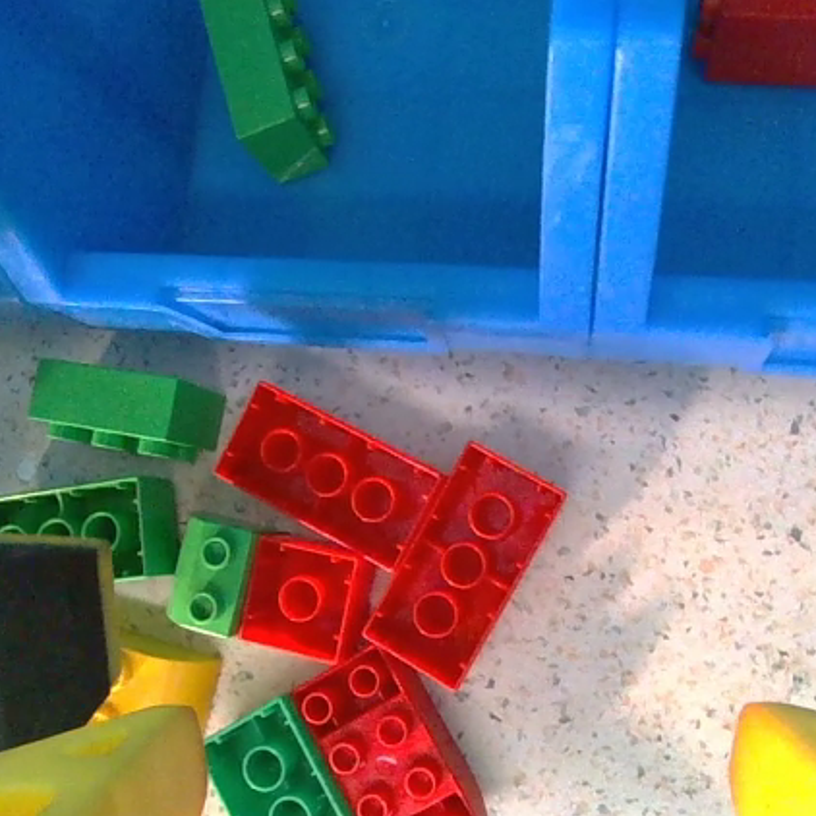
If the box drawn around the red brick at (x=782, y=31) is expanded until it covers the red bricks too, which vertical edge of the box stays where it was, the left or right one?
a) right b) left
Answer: a
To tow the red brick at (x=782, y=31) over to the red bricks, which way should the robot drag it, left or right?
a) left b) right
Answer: a
